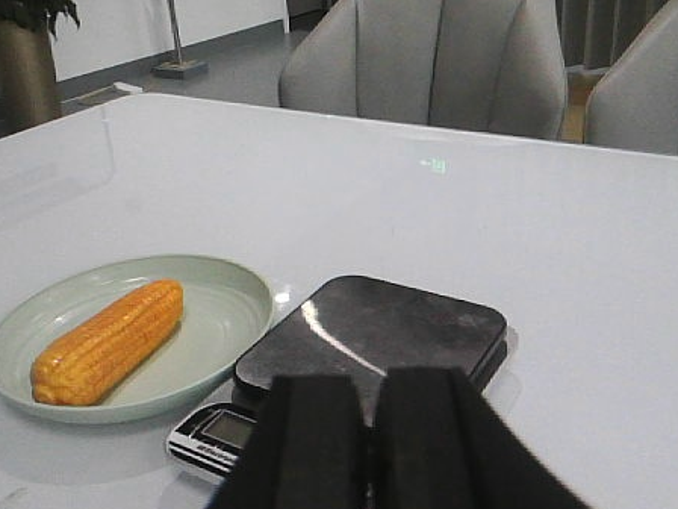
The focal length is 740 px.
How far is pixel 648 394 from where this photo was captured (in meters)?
0.472

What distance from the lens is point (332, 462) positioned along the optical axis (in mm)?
86

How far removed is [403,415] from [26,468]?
416 millimetres

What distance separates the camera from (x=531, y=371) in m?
0.499

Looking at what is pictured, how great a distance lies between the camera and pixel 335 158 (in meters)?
0.894

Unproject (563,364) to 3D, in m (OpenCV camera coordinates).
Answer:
(0.151, 0.074, 0.504)

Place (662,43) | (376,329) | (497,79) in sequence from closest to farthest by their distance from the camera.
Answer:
(376,329) < (662,43) < (497,79)

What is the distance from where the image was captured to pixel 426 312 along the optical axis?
19.68 inches

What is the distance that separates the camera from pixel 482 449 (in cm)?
8.7

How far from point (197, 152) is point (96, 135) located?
179 mm

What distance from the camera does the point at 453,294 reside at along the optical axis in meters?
0.593

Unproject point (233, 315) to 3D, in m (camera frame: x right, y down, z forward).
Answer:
(-0.080, 0.046, 0.568)

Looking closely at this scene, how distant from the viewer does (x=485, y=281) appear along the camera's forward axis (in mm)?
610

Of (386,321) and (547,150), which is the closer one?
(386,321)

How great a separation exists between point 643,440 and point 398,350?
15.0 cm

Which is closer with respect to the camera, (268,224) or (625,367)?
(625,367)

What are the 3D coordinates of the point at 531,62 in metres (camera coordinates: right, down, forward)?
(0.286, -0.283, 1.090)

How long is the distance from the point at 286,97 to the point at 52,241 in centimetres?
60.5

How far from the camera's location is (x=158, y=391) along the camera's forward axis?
492mm

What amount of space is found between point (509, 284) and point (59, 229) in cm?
44.9

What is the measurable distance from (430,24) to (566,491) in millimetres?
1242

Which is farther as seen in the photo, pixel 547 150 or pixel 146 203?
pixel 547 150

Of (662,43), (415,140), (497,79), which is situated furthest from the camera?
(497,79)
